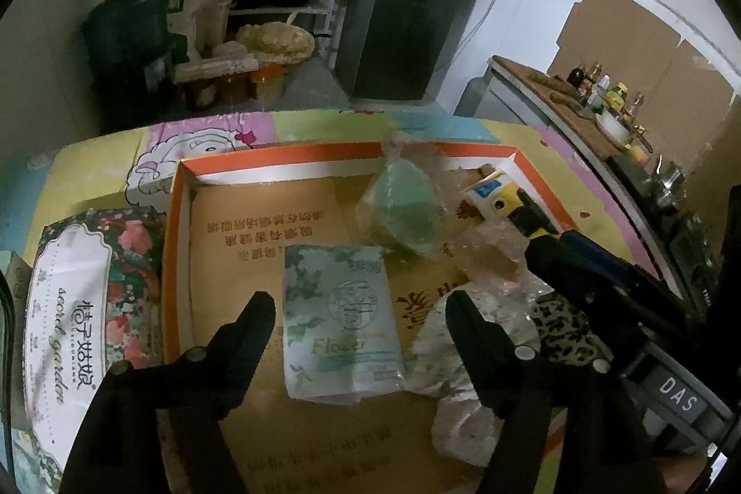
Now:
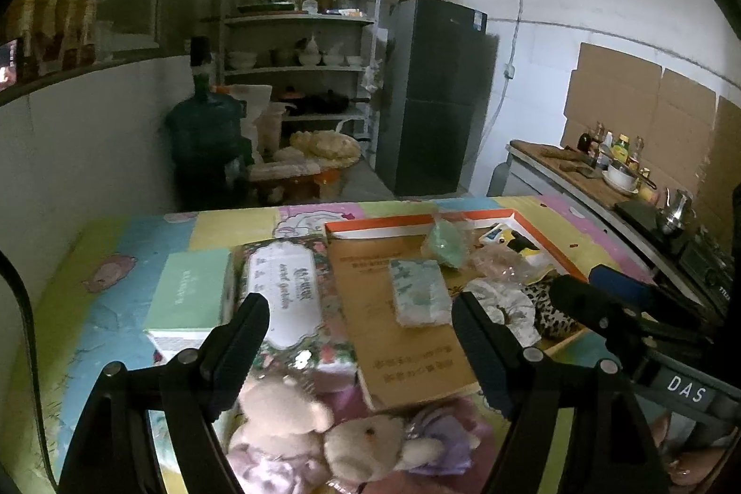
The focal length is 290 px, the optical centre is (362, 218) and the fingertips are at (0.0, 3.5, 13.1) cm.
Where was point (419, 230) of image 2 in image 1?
[361, 167]
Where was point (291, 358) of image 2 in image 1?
out of view
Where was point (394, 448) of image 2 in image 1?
out of view
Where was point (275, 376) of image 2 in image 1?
out of view
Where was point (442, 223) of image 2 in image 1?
[400, 165]
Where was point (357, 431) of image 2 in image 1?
out of view
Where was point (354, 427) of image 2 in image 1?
out of view
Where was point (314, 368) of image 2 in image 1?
out of view
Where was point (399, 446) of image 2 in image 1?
out of view
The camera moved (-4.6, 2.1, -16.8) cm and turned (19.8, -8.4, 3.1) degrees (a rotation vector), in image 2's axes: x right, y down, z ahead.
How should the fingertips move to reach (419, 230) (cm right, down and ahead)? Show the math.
In image 1: (361, 167)
Lens distortion: small
Corrected for the turn = (361, 167) rotated by (-19.8, 8.4, -3.1) degrees = (404, 267)
Parallax in y = 267 - 230 = 37 px
Pixels from centre = 267 - 218 = 49 px
Depth = (focal length × move down - pixels from centre × move ahead) / parallax = (290 × 2.1 - 49 × (-16.8)) / 37 = (609 - (-823.2)) / 37 = 1432.2 / 37 = 38.7 cm
Right of the camera = (x - centre x) × depth / focal length = (419 - 362) × 38.7 / 290 = 7.6 cm
Down from the camera = (y - centre y) × depth / focal length = (230 - 218) × 38.7 / 290 = 1.6 cm
Offset = (right, down, depth) - fingertips = (7.6, 1.6, 38.7) - (0.0, 3.5, 13.1) = (7.6, -1.9, 25.6) cm
Would the fingertips close on that exact spot? no
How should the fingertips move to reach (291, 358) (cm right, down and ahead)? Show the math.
In image 1: out of view, so can't triangulate
Depth ≈ 16.7 cm
Right of the camera ≈ -4.6 cm
Down from the camera ≈ 9.0 cm
Offset = (right, down, depth) - fingertips = (-4.6, 9.0, 16.7) - (0.0, 3.5, 13.1) = (-4.6, 5.5, 3.6) cm
Would the fingertips close on that exact spot? no
